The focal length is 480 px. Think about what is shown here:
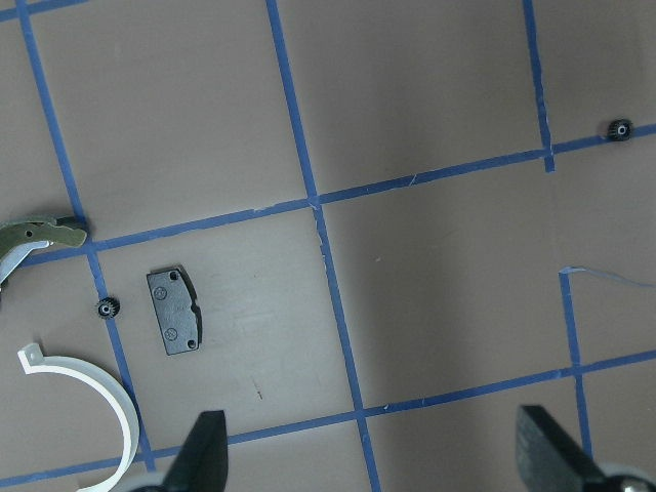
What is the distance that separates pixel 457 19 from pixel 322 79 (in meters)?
0.143

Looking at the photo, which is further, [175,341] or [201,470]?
[175,341]

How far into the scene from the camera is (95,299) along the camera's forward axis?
0.502m

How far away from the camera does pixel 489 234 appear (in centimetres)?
49.3

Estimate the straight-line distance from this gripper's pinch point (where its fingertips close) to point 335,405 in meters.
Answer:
0.378

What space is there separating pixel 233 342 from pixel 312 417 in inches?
4.73

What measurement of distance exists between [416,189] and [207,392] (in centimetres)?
31.2

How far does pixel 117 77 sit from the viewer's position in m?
0.469

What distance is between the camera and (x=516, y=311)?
0.506 meters

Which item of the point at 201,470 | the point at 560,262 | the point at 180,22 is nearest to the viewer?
the point at 201,470

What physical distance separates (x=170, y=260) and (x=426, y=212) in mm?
271

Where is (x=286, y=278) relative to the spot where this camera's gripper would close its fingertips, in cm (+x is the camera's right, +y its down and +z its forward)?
(-5.9, -2.5, 33.9)

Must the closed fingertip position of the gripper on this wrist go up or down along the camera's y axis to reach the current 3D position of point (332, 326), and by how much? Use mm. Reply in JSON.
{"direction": "down", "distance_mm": 26}

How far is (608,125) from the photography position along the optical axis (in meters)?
0.478

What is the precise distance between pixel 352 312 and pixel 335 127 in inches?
7.56

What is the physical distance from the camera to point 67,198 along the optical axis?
0.486 meters

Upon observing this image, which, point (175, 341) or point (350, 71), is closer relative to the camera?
point (350, 71)

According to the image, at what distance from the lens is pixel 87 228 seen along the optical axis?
49.0cm

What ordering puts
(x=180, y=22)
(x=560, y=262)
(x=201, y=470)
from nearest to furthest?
(x=201, y=470)
(x=180, y=22)
(x=560, y=262)

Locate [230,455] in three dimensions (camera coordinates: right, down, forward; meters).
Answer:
(-0.112, 0.231, 0.529)

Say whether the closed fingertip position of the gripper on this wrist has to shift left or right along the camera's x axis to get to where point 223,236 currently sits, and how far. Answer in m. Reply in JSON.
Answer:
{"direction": "left", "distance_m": 0.123}

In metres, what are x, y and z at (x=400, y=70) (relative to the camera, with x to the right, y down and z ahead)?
(0.069, -0.175, 0.469)

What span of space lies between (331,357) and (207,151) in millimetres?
251

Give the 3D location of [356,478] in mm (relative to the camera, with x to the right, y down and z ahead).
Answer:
(29, 259, 533)

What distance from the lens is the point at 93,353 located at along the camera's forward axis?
0.511 meters

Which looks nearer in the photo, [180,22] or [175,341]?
[180,22]

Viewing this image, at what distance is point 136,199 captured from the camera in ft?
1.597
